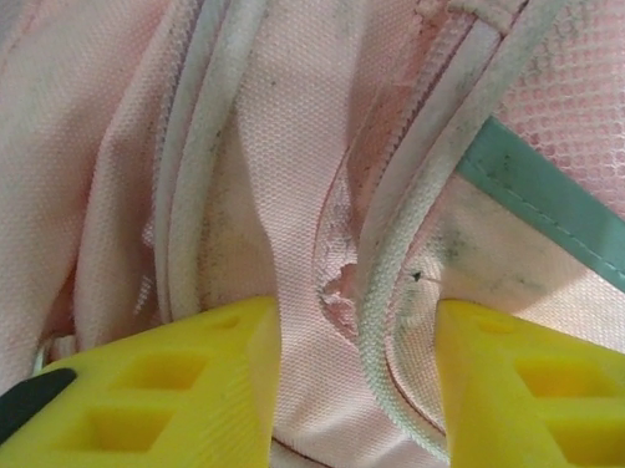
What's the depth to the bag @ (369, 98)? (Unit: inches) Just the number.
3.4
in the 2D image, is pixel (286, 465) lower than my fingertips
yes
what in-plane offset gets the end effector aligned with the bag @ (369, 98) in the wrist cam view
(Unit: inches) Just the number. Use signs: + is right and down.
[0.1, -1.6]
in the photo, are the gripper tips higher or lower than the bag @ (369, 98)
lower
